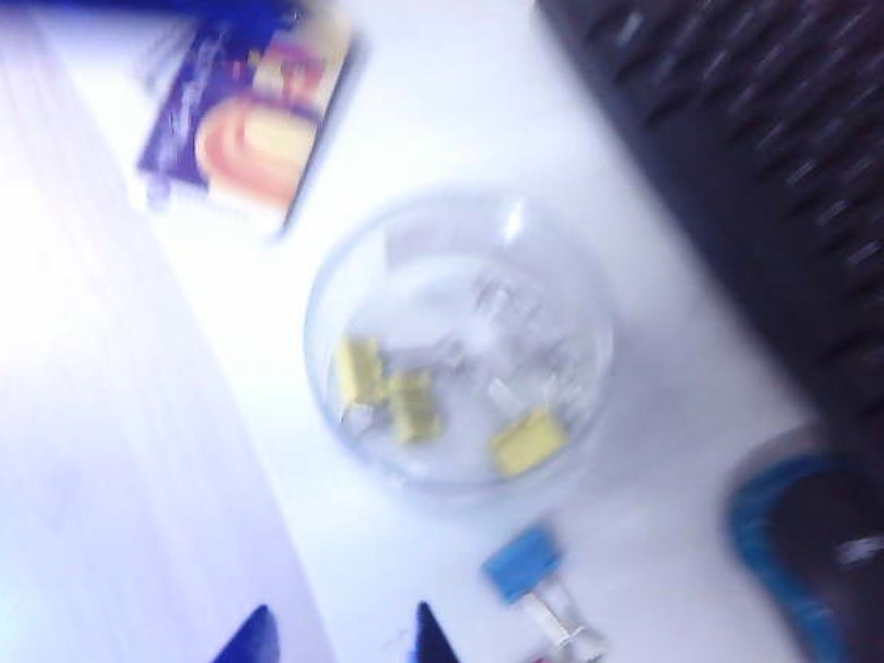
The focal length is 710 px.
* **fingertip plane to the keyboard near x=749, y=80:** 24 cm
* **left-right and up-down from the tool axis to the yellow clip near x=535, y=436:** 5 cm right / 9 cm down
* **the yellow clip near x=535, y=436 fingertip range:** 19 cm
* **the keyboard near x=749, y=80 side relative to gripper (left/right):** right
